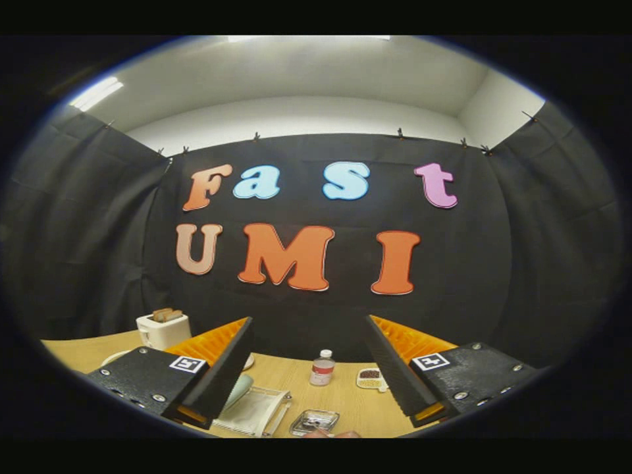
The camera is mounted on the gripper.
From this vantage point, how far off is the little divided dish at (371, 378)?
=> 519 millimeters
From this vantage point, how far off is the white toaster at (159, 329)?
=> 513 millimeters
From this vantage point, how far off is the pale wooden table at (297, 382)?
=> 542 millimeters
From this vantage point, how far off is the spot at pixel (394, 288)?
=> 715 millimeters
